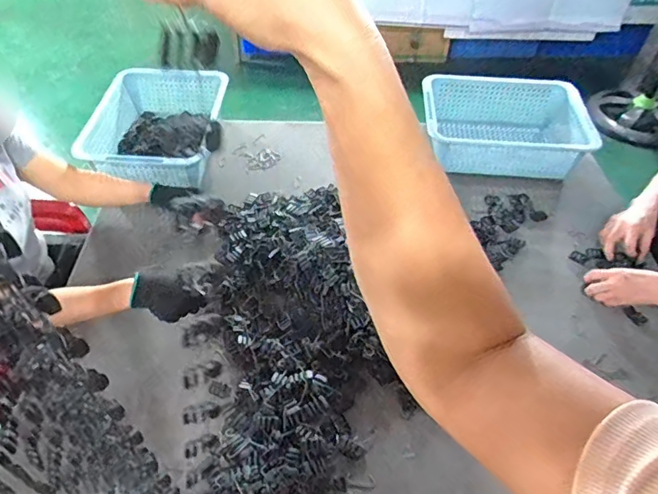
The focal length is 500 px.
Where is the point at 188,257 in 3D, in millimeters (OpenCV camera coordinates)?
(-294, 22, 1026)

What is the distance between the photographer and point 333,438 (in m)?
0.789

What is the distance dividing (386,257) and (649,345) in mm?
930

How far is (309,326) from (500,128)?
0.883 metres

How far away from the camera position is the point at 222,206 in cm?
110.7

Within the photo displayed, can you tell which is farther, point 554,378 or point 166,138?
point 166,138

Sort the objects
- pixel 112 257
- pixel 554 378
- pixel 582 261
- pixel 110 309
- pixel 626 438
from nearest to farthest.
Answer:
pixel 626 438 < pixel 554 378 < pixel 110 309 < pixel 112 257 < pixel 582 261

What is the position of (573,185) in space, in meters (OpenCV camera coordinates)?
(0.616, -0.157, 1.289)

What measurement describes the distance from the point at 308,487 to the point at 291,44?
2.232ft

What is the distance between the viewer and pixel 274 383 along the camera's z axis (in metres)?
0.829

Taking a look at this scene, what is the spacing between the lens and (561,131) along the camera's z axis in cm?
136.4

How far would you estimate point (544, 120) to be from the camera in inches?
54.24

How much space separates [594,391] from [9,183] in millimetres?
1047

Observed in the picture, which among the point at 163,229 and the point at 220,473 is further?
the point at 163,229

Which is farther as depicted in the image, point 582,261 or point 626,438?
point 582,261

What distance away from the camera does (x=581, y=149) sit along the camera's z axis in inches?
47.89

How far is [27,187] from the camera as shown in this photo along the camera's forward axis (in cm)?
102.9

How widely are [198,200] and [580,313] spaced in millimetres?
821

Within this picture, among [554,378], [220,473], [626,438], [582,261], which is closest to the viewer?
[626,438]

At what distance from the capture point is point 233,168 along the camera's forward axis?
4.073 feet

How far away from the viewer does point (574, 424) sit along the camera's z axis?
0.246 meters

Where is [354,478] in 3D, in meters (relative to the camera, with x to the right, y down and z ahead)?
(0.038, 0.353, 0.761)

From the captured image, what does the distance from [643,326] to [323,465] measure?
27.33 inches
